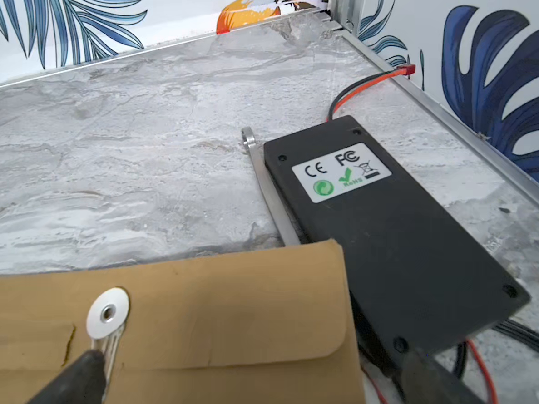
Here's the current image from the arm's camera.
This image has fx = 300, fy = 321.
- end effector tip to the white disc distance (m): 0.110
